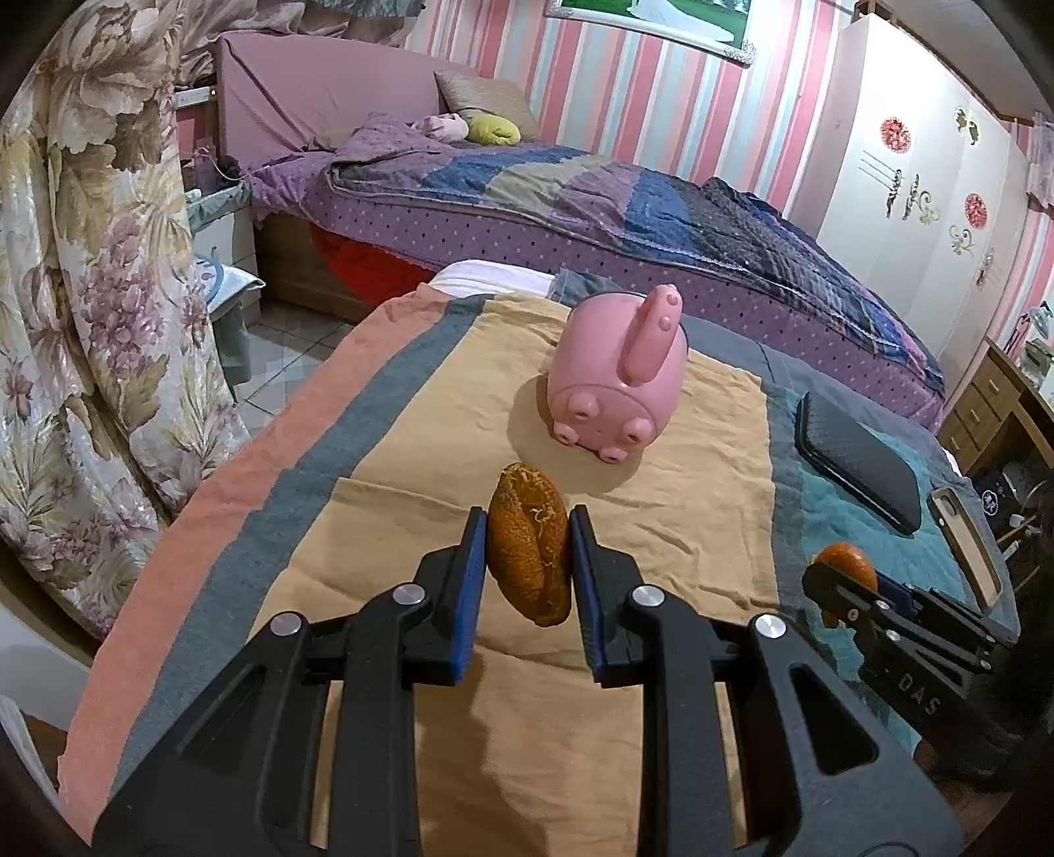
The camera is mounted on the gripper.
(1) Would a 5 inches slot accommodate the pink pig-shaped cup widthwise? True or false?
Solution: true
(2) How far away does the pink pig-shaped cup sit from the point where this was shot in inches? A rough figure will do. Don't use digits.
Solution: seven inches
